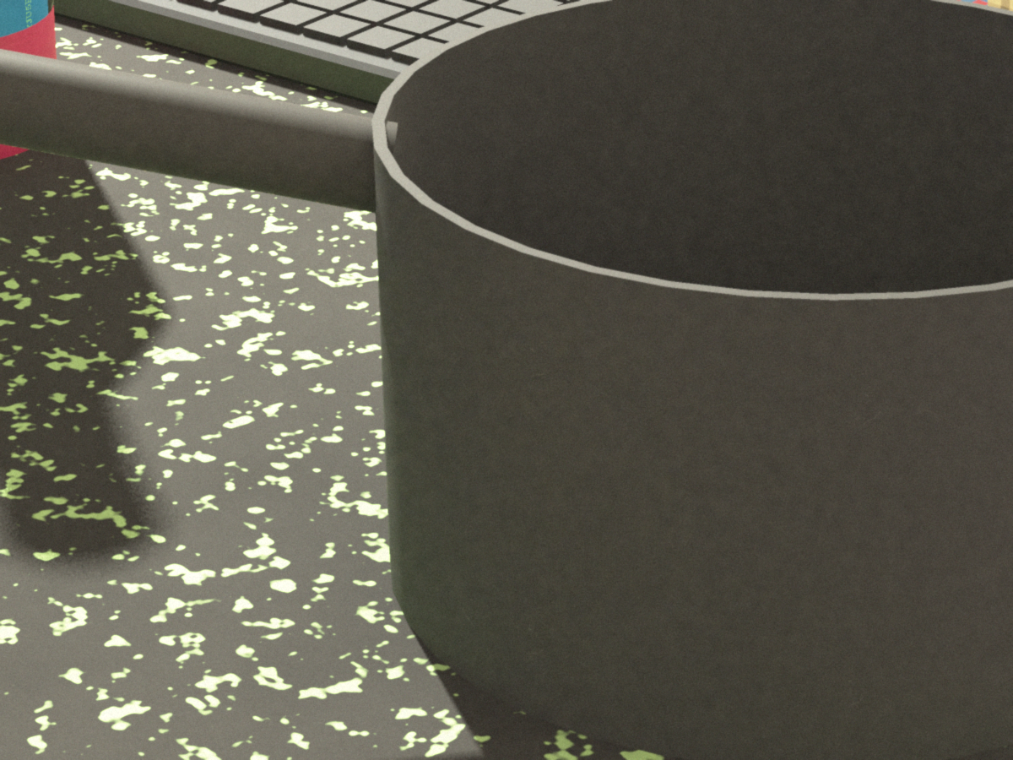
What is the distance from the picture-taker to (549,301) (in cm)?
73.6

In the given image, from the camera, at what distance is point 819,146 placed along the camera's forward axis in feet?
2.978

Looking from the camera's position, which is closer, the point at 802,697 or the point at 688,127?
the point at 802,697

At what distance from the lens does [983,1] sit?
391.8 centimetres

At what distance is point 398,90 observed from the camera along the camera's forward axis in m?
0.823

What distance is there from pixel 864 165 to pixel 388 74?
0.260 metres

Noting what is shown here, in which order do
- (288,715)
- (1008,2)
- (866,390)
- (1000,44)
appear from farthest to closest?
1. (1008,2)
2. (1000,44)
3. (288,715)
4. (866,390)

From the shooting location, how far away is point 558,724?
782 millimetres

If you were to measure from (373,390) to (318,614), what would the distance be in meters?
0.125

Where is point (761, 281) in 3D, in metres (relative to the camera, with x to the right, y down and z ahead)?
(0.068, -0.026, 0.924)

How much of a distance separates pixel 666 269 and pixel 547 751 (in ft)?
0.614

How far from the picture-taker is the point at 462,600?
2.599ft

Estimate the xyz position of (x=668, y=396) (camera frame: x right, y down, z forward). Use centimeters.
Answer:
(3.4, 0.3, 73.1)

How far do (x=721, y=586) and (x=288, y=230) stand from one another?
32.7 centimetres

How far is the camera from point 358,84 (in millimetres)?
1135

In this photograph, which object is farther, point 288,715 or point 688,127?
point 688,127

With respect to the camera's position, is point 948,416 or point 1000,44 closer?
point 948,416

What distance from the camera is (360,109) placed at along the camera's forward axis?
1.133m

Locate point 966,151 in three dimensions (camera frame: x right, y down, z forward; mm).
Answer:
(119, -59, 894)

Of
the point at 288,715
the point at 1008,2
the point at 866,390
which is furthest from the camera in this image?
the point at 1008,2

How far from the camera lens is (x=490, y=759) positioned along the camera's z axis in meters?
0.769

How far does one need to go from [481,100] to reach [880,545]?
0.185 meters

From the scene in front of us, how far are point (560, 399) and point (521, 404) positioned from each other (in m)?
0.011
